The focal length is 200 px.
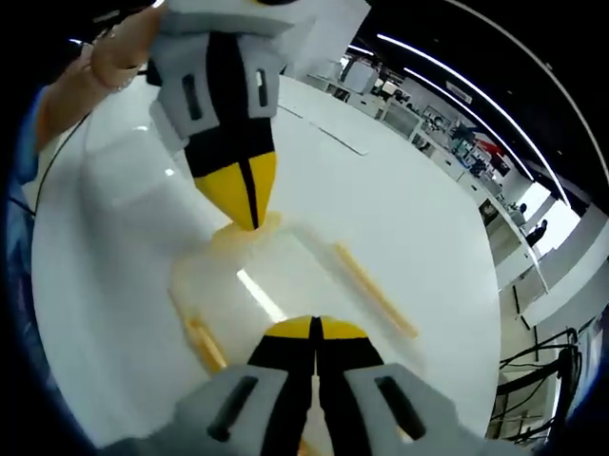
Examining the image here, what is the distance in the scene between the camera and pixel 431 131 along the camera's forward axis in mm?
2175

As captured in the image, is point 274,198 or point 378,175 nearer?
point 274,198

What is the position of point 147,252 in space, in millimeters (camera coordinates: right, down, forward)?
(-133, 17, 116)

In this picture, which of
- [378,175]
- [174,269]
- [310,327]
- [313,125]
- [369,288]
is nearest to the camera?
[310,327]

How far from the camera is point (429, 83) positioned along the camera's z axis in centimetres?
383.9

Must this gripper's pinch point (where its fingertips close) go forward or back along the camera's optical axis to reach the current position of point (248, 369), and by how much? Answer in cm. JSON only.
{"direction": "back", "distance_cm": 7.1}

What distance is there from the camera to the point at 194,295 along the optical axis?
0.382 ft

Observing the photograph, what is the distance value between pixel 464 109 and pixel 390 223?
20.956 ft

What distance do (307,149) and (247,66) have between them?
24.9 centimetres

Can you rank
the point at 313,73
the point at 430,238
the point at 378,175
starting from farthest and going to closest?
1. the point at 313,73
2. the point at 378,175
3. the point at 430,238

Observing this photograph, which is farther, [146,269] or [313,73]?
[313,73]

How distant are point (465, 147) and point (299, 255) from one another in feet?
18.789

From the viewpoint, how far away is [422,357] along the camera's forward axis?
146mm

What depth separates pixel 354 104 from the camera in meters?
2.046

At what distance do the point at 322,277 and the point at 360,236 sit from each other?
0.263 ft

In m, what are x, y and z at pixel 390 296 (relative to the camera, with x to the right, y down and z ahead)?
(0.076, 0.067, 0.183)

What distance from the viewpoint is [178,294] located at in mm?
111

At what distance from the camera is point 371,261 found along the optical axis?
206 mm

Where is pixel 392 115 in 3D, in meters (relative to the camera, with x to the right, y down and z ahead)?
(0.870, -1.302, 1.864)

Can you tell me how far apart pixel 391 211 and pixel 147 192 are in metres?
0.325

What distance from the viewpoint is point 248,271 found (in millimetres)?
147

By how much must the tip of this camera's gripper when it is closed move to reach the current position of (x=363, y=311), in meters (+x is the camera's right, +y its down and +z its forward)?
(0.031, 0.015, 0.034)

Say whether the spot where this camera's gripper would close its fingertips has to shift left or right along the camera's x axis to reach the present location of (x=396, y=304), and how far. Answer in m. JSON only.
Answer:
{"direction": "right", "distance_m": 0.070}

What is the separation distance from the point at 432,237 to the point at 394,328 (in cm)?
20.6

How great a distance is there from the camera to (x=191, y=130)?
0.074m

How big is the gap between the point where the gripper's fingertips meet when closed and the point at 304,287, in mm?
37
